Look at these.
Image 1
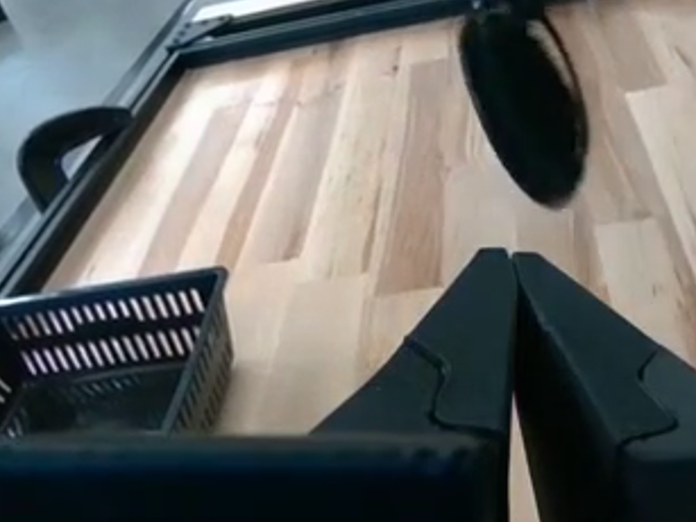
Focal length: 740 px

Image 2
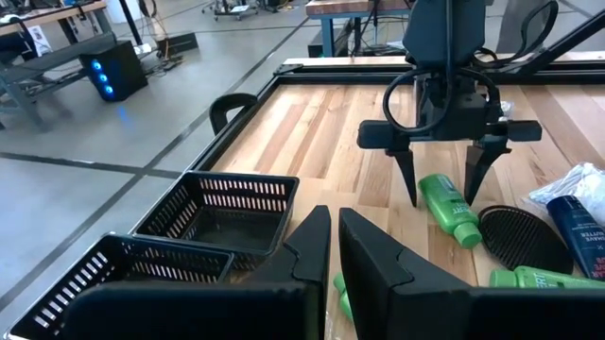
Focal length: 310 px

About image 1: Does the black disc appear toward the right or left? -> right
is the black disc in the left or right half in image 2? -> right
